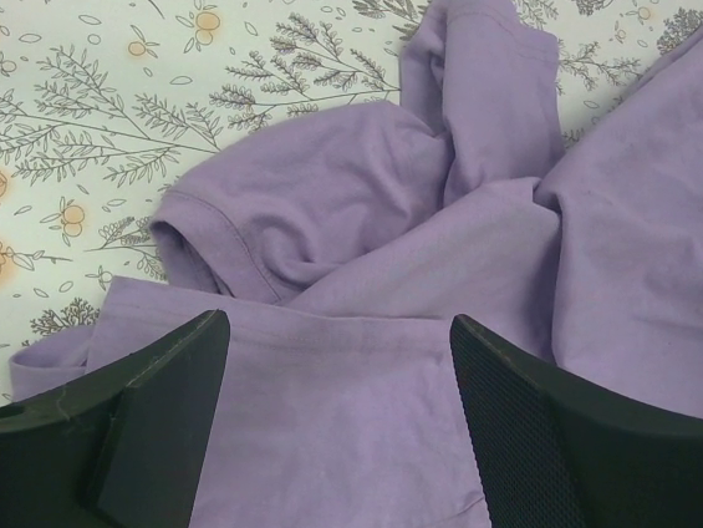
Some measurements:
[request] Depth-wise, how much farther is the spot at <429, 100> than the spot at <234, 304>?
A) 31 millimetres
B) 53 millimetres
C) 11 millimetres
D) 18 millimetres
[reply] B)
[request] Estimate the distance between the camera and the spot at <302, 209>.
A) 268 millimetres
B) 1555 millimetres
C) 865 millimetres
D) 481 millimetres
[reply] A)
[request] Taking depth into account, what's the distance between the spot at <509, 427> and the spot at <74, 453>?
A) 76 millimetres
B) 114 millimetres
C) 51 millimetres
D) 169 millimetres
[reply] A)
